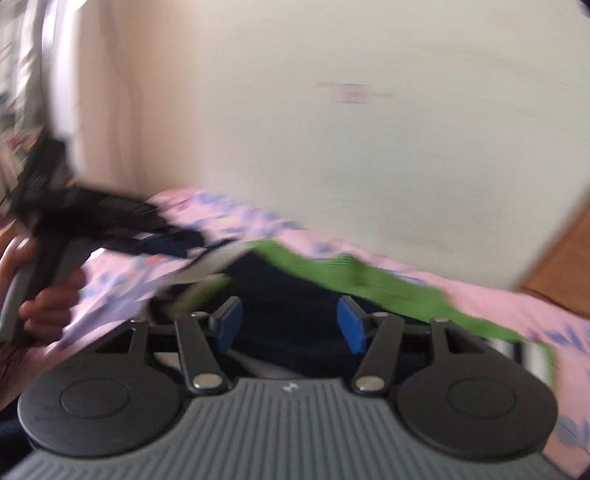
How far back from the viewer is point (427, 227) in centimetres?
32.3

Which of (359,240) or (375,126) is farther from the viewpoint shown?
(359,240)

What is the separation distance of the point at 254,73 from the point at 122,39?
1.556 ft

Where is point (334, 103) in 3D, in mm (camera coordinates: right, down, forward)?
(62, -177, 330)

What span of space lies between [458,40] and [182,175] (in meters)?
0.572

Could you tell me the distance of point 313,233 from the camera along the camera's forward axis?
0.394 metres

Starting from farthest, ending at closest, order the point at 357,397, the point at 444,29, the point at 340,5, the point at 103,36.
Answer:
the point at 103,36, the point at 340,5, the point at 444,29, the point at 357,397

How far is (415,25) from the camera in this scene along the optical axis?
0.741 ft

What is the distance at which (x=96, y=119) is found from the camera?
0.534 metres

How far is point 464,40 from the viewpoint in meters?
0.202

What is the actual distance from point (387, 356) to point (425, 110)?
30.4 cm

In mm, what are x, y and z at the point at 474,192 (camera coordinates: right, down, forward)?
(223, -54, 271)

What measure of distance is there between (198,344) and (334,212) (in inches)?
13.52

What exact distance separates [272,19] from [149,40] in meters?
0.370

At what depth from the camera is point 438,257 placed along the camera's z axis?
327mm

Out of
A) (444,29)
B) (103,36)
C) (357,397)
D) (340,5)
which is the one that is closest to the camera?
(357,397)

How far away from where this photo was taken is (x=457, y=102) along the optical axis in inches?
9.54

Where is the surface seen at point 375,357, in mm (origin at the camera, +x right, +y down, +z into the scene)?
(23, 32, 65)

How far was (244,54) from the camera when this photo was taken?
0.368m

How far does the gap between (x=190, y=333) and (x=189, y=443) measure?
0.139 ft

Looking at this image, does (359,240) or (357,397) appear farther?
(359,240)

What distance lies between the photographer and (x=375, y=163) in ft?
1.094
